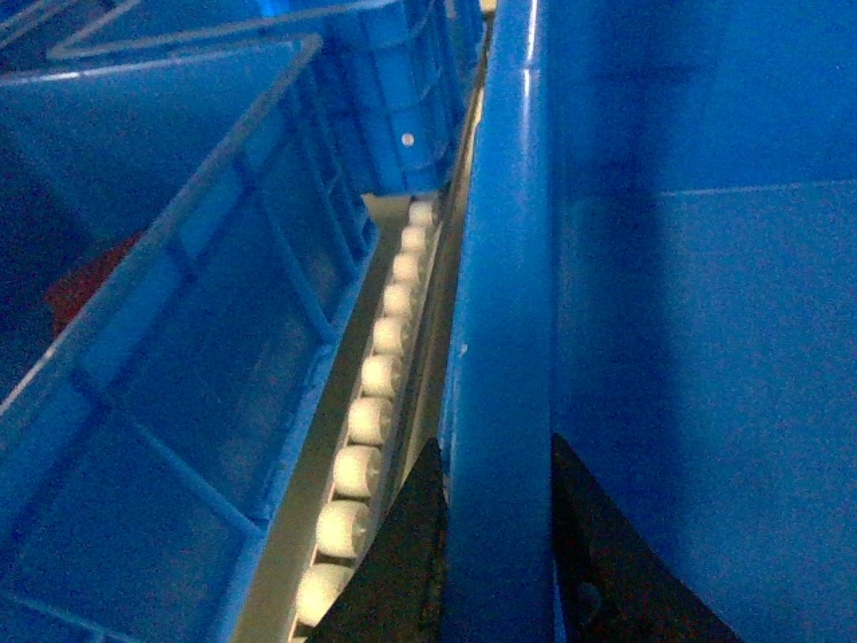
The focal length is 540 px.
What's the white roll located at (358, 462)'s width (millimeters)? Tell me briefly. Roughly 28mm.
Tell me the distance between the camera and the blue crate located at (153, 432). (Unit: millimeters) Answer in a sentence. The depth is 227mm.
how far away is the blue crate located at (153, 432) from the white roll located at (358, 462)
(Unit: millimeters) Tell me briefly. Somewhere around 134mm.
